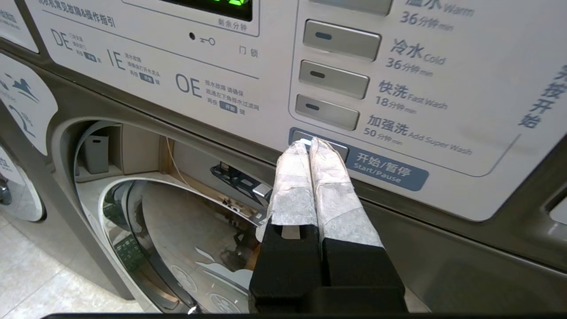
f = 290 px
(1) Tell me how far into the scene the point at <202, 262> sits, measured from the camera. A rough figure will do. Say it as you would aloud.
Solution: Thirty-eight centimetres
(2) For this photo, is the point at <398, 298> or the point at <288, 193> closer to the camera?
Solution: The point at <398, 298>
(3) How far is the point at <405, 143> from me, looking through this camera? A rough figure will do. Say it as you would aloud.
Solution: Twelve centimetres
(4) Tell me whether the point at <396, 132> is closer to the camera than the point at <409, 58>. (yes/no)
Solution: No
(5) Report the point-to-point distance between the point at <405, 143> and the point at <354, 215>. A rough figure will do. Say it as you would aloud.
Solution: Five centimetres
